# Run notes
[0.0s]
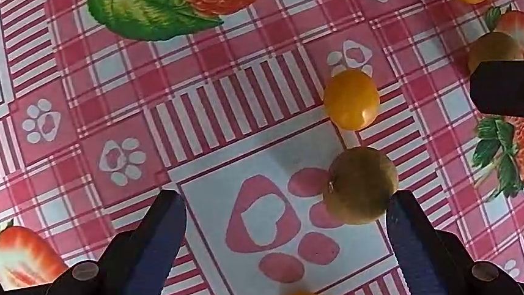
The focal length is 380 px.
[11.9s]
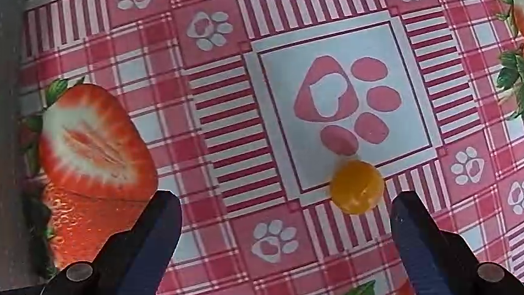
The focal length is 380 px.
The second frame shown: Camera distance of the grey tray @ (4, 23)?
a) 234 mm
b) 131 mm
b)
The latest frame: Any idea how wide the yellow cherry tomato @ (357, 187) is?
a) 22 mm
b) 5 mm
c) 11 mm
a)
